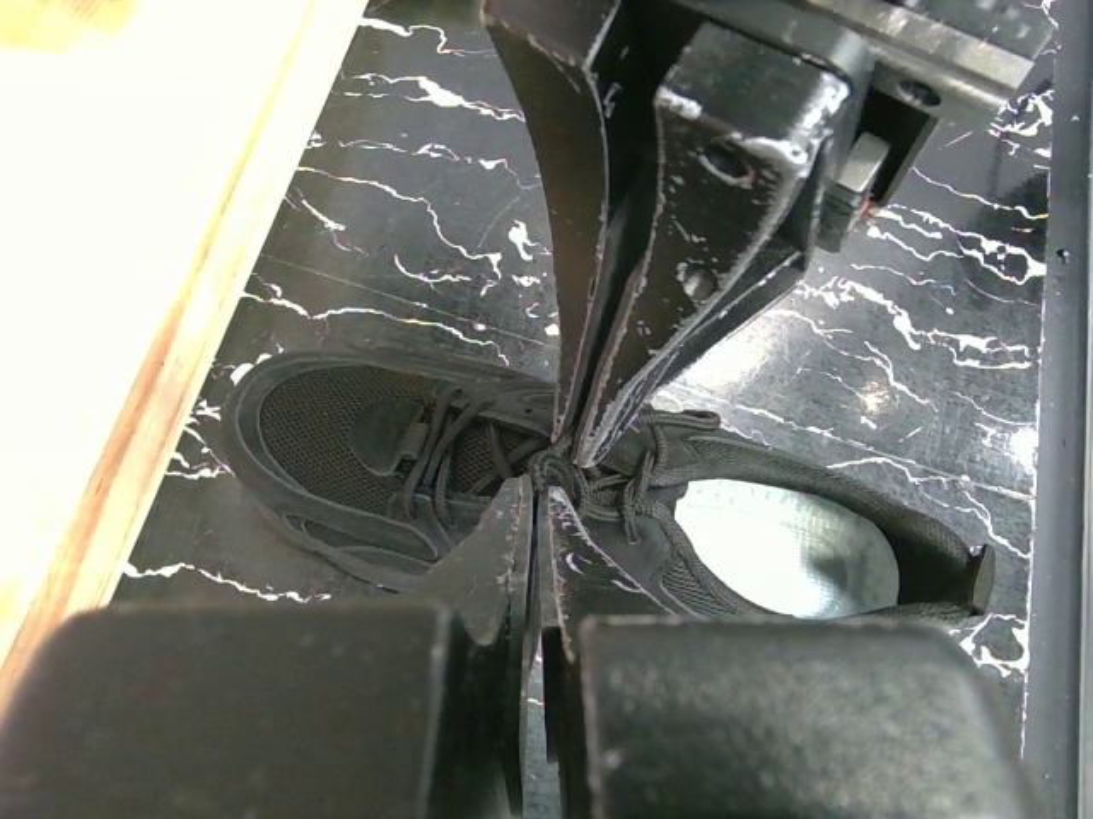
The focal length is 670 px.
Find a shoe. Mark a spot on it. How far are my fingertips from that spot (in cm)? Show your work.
Where the fingertips would meet: pixel (540, 502), depth ≈ 14.9 cm
Shoe: pixel (381, 451), depth ≈ 22.9 cm
Forward = object depth − fingertip depth = 22.9 − 14.9 = 8.0 cm
Right of the fingertips ≈ -5.6 cm
Down from the fingertips ≈ -0.7 cm
Distance = √(forward² + right² + down²) = √(8.0² + (-5.6)² + (-0.7)²) = 9.8 cm
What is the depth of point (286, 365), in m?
0.26
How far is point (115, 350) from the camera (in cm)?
25.4
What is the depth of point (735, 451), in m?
0.23
